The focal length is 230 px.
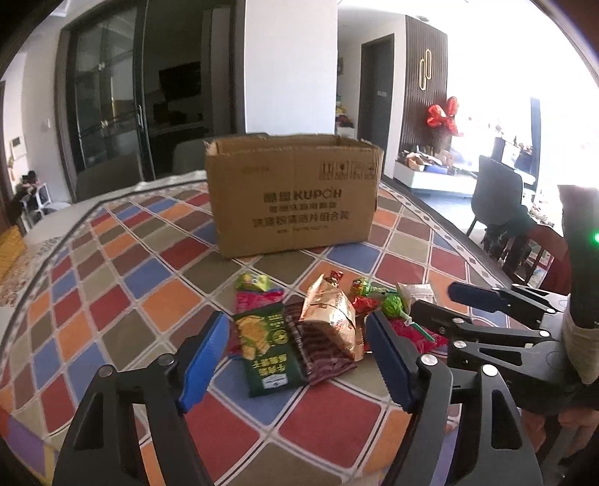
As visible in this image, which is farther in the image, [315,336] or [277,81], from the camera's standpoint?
[277,81]

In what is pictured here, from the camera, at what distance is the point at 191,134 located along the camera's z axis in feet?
9.021

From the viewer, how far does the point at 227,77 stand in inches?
44.89

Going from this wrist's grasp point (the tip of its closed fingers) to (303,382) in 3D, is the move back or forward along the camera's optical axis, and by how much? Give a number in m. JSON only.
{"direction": "forward", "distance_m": 0.046}

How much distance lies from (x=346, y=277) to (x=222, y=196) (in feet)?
0.613

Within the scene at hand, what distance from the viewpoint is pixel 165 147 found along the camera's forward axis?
2.740 metres

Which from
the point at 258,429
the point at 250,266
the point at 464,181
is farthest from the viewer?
the point at 464,181

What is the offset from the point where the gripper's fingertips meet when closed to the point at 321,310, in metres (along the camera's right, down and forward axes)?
(0.021, 0.012, 0.060)

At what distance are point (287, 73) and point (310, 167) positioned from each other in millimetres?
1328

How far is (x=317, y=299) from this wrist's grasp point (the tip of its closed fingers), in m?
0.073

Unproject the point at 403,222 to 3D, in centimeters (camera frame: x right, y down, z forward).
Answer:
(21.2, -6.5, 42.2)

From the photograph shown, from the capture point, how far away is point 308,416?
0.158 m

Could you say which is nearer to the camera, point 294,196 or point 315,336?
point 315,336

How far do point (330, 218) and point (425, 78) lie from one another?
8.963 feet

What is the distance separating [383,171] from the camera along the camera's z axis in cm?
272.2

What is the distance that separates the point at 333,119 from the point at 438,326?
1.566 meters

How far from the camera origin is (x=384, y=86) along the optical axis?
230.3cm

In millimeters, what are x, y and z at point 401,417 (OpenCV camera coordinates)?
(89, 138, 145)

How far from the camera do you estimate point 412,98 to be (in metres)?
1.897

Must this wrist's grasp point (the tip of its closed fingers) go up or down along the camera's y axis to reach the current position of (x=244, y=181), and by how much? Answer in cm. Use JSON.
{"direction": "up", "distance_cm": 12.0}

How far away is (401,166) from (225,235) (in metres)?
2.507

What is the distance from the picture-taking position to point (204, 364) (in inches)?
3.22

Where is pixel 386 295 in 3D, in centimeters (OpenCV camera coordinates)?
(10.7, 4.9, 25.6)

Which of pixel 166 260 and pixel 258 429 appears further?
pixel 166 260

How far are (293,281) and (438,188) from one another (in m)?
2.653

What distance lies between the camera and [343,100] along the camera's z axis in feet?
10.935

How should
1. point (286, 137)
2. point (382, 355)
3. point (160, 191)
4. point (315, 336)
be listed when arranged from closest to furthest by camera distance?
point (382, 355), point (315, 336), point (286, 137), point (160, 191)
